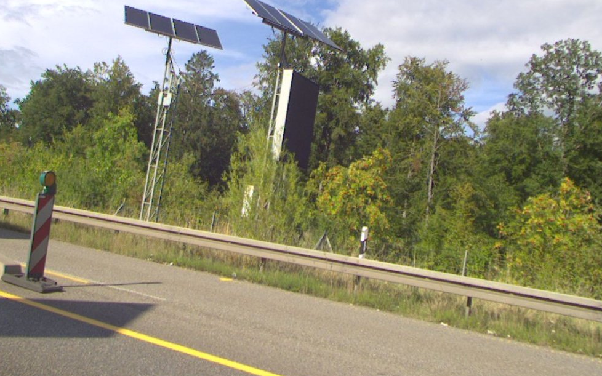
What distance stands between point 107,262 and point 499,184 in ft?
213

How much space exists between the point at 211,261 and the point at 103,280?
3.40 meters

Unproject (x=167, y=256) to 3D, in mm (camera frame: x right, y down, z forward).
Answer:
(-2859, 1401, 12659)

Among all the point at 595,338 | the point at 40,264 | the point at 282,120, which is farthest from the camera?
the point at 282,120

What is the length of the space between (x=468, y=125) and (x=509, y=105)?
6.70 meters

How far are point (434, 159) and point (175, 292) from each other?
51.3 meters

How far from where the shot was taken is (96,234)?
13870mm

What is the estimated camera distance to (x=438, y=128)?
191 feet

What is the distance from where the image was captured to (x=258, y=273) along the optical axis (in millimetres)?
11693

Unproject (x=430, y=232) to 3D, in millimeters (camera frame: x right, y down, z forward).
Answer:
(4275, 1446, 20825)

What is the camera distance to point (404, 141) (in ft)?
242

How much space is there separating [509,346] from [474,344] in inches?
23.0

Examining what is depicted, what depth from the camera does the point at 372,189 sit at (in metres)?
23.1

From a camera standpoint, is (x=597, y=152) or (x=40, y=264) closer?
(x=40, y=264)

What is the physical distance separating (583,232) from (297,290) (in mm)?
13715

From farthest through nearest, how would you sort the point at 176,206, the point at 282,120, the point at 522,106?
the point at 522,106 → the point at 176,206 → the point at 282,120

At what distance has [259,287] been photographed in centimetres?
1066

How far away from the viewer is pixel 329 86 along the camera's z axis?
6865cm

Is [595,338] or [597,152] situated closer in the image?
[595,338]

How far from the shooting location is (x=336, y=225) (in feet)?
70.2

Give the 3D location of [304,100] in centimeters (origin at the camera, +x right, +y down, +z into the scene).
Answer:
(5, -202, 1454)

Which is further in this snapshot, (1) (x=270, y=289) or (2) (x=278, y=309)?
(1) (x=270, y=289)

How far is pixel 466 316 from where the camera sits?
10237mm
